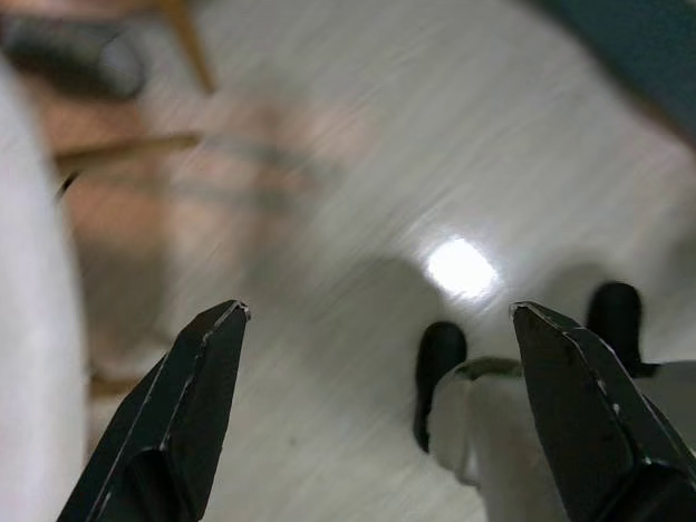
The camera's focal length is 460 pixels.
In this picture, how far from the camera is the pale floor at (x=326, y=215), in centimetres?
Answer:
I'd estimate 63.1 centimetres.
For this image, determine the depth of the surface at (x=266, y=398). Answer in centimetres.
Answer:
Close to 65.0 centimetres.
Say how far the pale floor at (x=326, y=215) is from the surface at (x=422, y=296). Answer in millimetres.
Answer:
Best guess: 173 millimetres.
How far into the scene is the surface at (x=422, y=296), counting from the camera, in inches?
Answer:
24.8 inches from the camera.
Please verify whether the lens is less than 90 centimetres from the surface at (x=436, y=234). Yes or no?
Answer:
Yes.
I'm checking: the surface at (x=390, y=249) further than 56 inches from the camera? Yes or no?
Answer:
No.
